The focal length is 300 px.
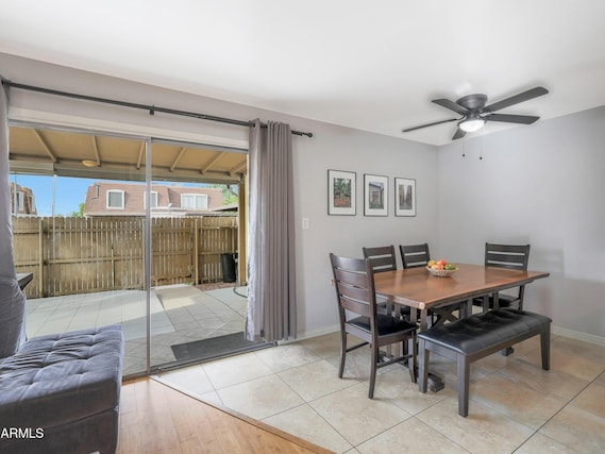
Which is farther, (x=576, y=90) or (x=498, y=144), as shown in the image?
(x=498, y=144)

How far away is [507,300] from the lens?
3.01 m

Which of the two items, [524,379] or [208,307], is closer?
[524,379]

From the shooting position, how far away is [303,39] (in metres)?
1.94

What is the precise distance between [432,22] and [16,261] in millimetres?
3153

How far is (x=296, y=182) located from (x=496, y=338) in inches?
87.2

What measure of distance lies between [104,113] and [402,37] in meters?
2.26

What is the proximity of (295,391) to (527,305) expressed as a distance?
3020 mm

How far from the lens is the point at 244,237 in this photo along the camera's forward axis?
5.82m

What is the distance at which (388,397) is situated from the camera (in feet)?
6.98

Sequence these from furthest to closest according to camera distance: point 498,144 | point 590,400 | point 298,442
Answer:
point 498,144 → point 590,400 → point 298,442

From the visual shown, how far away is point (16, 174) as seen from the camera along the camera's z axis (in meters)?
2.26

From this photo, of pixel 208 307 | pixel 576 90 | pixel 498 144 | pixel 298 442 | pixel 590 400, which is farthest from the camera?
pixel 208 307

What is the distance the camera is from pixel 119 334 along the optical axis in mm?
2112

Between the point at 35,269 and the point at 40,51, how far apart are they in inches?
64.4

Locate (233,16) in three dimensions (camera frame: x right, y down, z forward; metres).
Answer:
(-0.40, -1.22, 1.73)

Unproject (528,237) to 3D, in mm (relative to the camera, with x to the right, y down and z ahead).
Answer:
(2677, 126, 3459)

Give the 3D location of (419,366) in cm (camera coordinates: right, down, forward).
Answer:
(86, 102, 216)

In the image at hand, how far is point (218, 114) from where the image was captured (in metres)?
2.79

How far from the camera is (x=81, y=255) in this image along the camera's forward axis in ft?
8.97

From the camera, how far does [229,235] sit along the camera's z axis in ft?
20.9

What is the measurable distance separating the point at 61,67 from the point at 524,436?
393 cm

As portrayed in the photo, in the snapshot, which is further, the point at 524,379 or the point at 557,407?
the point at 524,379
